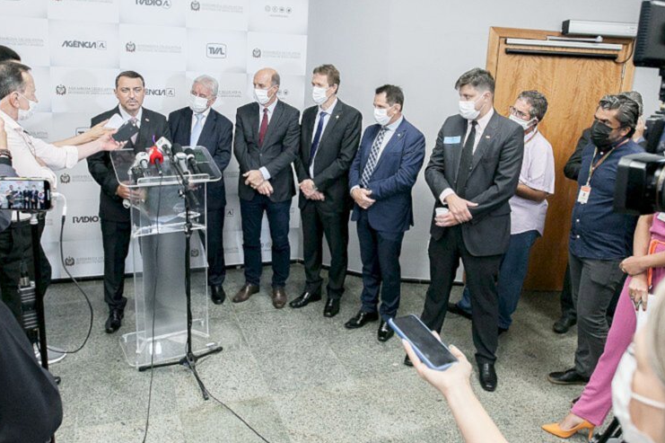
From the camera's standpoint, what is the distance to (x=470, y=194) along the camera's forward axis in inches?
115

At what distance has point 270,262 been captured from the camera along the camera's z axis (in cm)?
487

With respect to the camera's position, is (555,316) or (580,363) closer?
(580,363)

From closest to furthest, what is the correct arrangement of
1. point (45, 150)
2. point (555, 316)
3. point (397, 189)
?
point (45, 150) < point (397, 189) < point (555, 316)

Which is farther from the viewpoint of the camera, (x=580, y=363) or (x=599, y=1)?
(x=599, y=1)

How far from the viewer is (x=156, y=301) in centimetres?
307

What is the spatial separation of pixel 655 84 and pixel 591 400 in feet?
9.86

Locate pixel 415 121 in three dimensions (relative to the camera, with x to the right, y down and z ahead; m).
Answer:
(0.69, -0.82, 4.27)

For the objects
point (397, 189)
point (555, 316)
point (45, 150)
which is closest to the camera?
point (45, 150)

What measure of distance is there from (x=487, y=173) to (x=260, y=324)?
6.01 ft

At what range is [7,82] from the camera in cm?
252

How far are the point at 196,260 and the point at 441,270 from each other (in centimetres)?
156

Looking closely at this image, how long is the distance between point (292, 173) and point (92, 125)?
1458 millimetres

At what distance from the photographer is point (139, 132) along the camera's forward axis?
3486mm

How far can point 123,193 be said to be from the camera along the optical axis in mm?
3148

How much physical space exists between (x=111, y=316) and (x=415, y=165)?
2235 mm

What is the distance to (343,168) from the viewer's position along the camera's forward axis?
3636mm

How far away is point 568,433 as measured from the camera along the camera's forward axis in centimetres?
260

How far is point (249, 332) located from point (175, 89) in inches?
81.7

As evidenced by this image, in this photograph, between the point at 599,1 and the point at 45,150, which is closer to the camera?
the point at 45,150

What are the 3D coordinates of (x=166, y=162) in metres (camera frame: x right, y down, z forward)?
(-0.91, -0.33, 2.82)

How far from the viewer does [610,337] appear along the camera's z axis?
240 centimetres

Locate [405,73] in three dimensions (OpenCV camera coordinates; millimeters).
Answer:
(590, -1209, 4204)
